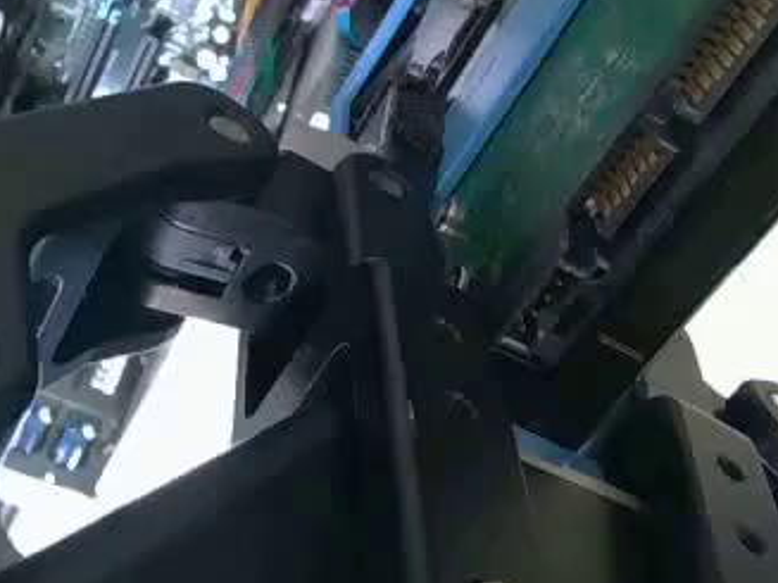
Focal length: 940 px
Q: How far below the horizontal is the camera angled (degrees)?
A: Approx. 52°
